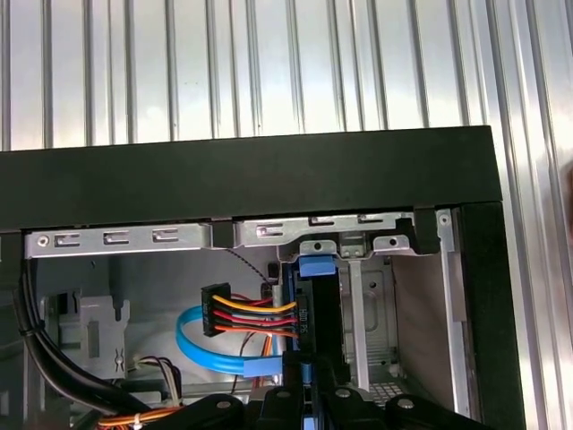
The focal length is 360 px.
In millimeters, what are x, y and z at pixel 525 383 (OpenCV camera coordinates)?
(223, 153, 325)

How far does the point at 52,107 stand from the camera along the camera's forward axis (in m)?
0.339

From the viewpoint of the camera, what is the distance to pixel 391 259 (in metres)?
0.322

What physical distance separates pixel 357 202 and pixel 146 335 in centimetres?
25.4

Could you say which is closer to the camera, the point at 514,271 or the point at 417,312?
the point at 417,312

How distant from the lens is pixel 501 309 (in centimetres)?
15.1

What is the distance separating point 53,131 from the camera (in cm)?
33.7

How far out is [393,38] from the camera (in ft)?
1.142

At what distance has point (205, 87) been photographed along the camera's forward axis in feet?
1.122

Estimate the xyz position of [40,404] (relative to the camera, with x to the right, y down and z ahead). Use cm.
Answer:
(-14.9, 11.2, 21.3)

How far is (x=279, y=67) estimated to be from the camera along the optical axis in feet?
1.130

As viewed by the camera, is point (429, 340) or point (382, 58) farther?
point (382, 58)

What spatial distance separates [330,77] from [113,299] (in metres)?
0.276

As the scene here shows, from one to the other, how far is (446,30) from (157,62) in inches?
11.34

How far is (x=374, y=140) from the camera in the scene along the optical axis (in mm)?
157

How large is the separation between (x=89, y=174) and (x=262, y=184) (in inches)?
3.00
